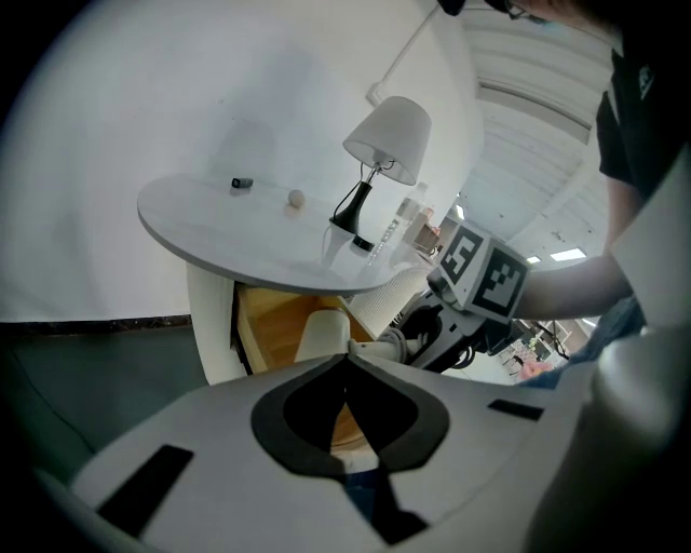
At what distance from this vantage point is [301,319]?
407 mm

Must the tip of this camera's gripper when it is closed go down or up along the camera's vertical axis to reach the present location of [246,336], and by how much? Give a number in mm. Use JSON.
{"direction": "down", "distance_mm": 49}

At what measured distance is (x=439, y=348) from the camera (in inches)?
5.88

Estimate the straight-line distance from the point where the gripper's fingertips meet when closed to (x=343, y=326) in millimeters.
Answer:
116

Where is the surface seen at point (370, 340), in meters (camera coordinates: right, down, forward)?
(0.057, 0.140, 0.334)

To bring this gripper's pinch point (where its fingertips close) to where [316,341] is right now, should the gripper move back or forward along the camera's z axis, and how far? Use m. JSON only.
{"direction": "forward", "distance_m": 0.080}

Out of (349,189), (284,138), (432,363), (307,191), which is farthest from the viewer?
(349,189)

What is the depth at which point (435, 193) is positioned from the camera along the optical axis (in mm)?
1464

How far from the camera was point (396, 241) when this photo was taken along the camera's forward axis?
520mm

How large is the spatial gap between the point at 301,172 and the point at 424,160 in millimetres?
1021

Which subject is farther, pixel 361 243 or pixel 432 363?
pixel 361 243

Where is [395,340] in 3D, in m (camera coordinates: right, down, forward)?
(0.066, 0.083, 0.194)

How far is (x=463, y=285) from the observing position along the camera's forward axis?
0.418 feet

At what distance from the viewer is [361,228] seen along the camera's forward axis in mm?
605

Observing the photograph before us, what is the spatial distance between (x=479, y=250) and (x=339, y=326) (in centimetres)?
18.6

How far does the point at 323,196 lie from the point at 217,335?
28.48 inches

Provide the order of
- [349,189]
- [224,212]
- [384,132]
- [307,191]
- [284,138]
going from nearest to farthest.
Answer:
[224,212], [384,132], [284,138], [307,191], [349,189]

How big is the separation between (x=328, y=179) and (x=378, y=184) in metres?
0.370

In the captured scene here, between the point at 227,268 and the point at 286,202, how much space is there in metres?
0.351

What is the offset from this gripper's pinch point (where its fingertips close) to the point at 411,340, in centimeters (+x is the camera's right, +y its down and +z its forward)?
(8.5, 3.6, 9.5)

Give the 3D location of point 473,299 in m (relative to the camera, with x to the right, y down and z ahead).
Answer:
(0.110, 0.020, 0.117)

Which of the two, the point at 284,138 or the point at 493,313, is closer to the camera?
the point at 493,313

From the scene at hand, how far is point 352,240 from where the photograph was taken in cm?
37.8

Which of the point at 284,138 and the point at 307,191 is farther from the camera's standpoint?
the point at 307,191

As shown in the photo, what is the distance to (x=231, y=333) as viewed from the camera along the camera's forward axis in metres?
0.281

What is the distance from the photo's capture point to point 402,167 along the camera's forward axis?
1.398 feet

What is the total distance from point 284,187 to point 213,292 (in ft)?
1.802
